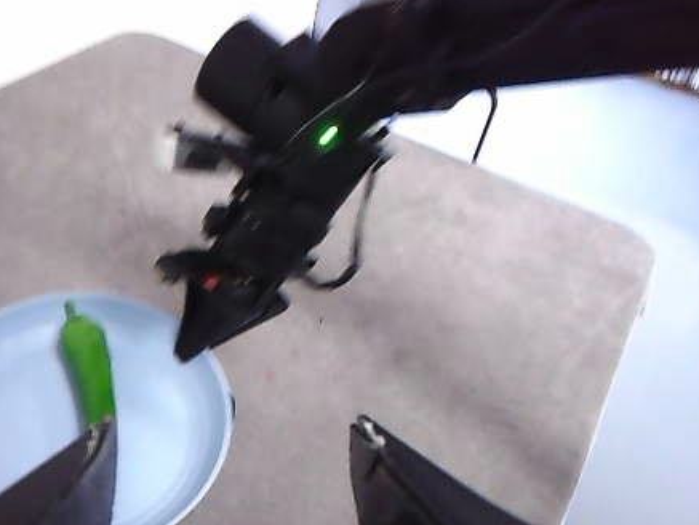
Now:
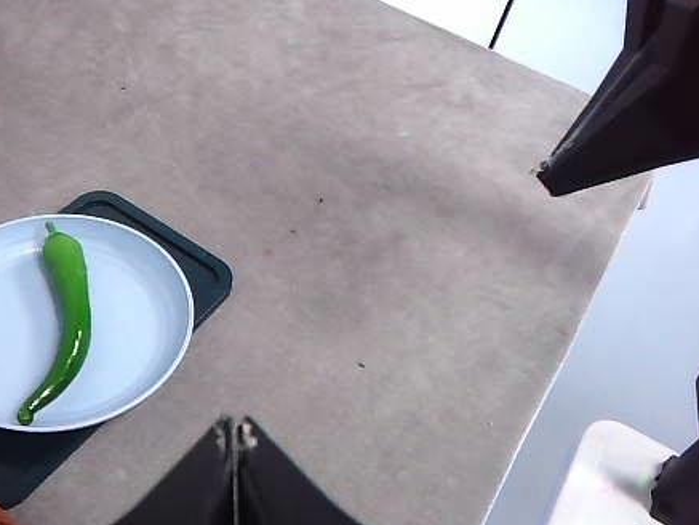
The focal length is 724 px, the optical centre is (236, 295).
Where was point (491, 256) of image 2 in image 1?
[495, 374]
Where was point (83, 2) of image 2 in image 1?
[84, 131]
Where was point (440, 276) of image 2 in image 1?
[445, 396]
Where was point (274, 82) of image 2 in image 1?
hidden
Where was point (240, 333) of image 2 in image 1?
[245, 464]
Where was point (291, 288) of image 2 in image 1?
[295, 414]
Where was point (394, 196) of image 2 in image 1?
[393, 313]
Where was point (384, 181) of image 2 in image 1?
[383, 299]
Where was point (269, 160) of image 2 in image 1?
hidden
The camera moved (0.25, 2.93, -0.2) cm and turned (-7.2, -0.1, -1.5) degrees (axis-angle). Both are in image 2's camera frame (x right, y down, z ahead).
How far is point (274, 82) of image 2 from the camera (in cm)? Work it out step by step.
Match in image 1: hidden, so can't triangulate
Depth ≈ 79.8 cm
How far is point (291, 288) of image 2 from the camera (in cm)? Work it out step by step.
Match in image 1: (295, 414)
Lens distortion: small
Corrected for the turn = (295, 414) rotated by (7.2, 0.1, 1.5) degrees = (294, 323)
Shift in y = 323 - 288 = 35 px
Pixels from centre = 323 - 295 = 28 px
Depth = (focal length · move down - pixels from centre · move ahead) / shift = (724 · 2.93 - 28 · (-0.2)) / 35 = (2121.32 - (-5.6)) / 35 = 2126.92 / 35 = 60.8 cm
